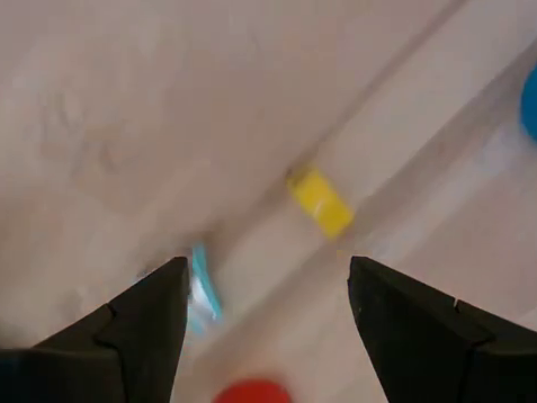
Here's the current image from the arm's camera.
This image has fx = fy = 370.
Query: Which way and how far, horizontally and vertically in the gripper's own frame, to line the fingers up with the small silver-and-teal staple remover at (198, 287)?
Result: Move the gripper 29 millimetres to the left and 63 millimetres down.
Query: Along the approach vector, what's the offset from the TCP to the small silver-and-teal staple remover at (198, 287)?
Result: The small silver-and-teal staple remover at (198, 287): 87 millimetres.
